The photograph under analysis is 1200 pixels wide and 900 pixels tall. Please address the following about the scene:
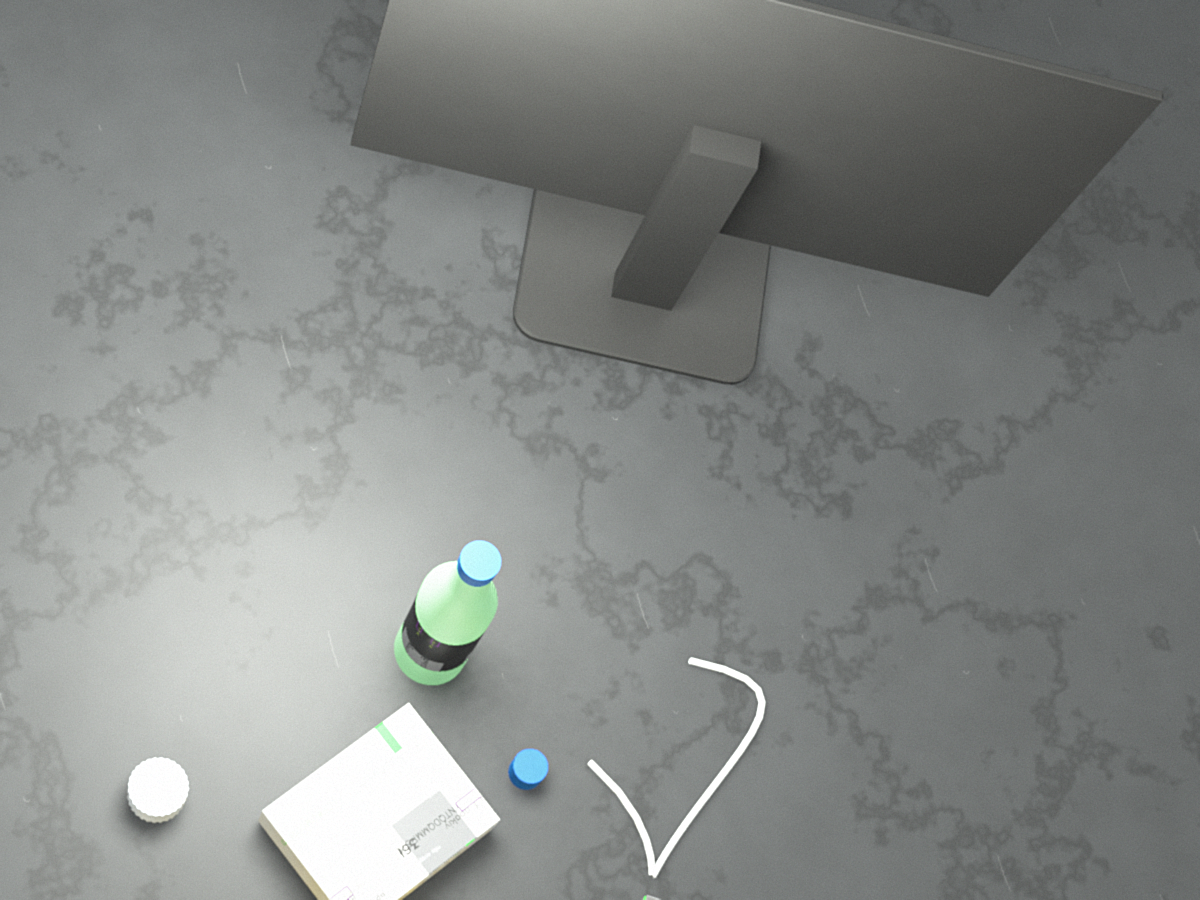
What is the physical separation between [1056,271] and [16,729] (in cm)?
102.5

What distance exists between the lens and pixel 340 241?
208.7 cm

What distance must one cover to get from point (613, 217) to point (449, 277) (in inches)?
6.32

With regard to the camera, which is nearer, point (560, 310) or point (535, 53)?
point (535, 53)

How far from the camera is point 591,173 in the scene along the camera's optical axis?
6.478ft

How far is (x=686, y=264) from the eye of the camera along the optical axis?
204.0 centimetres

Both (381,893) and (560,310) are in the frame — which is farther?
(560,310)

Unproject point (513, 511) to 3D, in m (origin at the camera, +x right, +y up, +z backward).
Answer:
(-0.073, -0.052, -2.032)

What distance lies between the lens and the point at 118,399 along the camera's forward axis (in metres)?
1.990

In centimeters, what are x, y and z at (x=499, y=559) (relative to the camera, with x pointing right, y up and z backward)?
(-7.4, -8.0, -176.6)

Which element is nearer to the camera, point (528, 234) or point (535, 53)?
point (535, 53)

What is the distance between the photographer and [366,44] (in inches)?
85.15

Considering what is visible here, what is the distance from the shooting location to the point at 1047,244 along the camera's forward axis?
224.8cm

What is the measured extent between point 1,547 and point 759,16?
73.4cm

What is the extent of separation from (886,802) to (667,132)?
1.924ft

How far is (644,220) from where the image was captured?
2.021 metres

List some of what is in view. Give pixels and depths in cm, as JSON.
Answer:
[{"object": "monitor", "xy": [733, 154], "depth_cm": 187.8}, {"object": "cylinder", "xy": [528, 769], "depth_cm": 193.0}]

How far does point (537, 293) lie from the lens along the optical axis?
210.0cm
